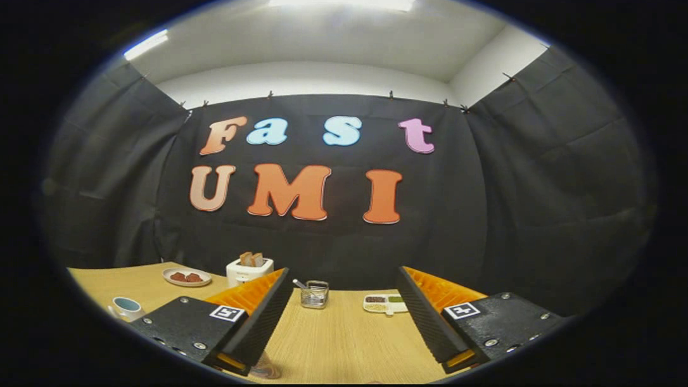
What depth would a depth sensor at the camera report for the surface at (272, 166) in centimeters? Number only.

91.2

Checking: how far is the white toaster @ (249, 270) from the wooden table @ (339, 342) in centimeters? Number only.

34.4

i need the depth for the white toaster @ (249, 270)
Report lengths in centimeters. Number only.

52.3

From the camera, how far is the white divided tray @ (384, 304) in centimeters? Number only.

59.3

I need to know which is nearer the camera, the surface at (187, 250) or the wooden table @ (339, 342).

wooden table @ (339, 342)

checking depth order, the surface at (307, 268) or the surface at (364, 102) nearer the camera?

surface at (307, 268)

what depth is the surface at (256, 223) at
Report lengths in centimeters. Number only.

85.1

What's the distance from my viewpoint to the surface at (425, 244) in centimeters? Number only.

86.6

